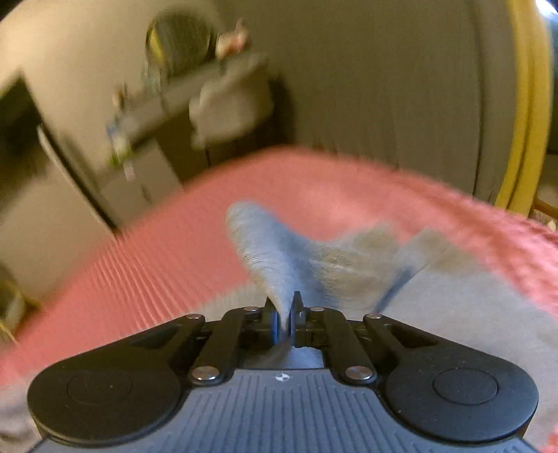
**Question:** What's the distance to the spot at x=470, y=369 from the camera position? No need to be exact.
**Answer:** 5 cm

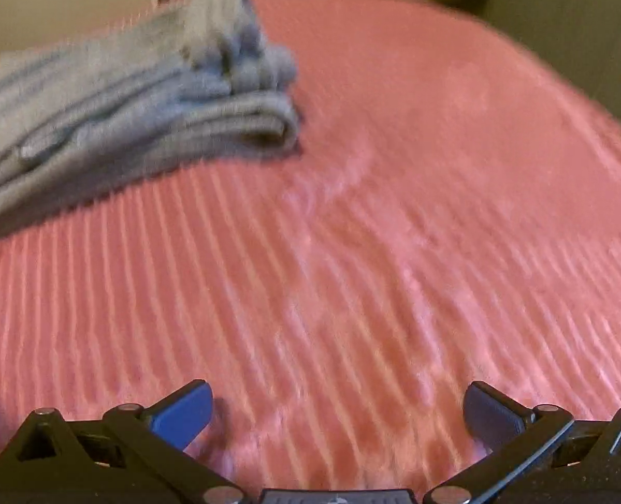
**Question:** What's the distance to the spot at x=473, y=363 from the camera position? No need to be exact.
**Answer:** 16 cm

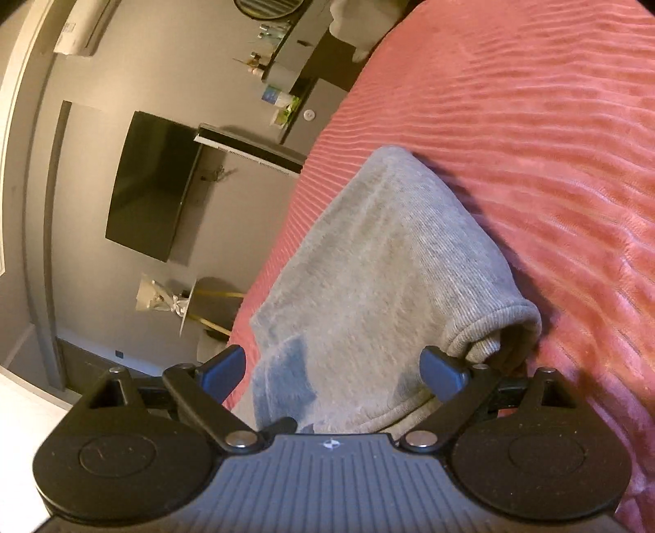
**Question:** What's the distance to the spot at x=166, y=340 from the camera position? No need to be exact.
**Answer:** 244 cm

